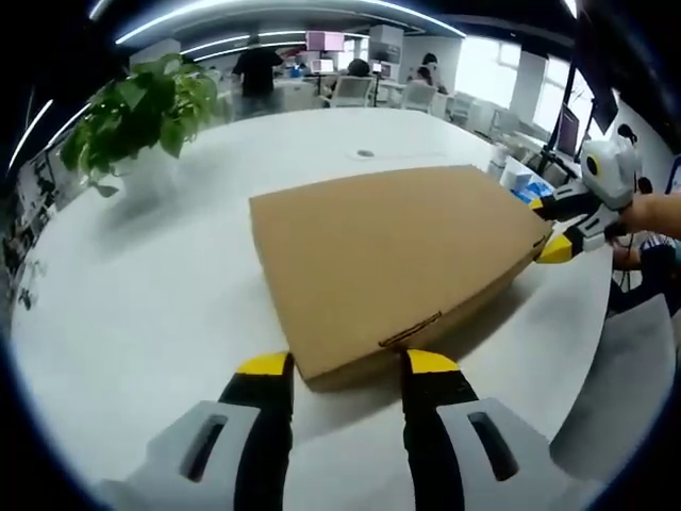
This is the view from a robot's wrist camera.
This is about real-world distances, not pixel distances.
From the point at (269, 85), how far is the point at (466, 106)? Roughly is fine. 383 centimeters
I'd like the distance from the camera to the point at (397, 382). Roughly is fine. 17 centimeters
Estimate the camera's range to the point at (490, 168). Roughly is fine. 34 centimeters
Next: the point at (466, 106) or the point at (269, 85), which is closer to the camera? the point at (269, 85)
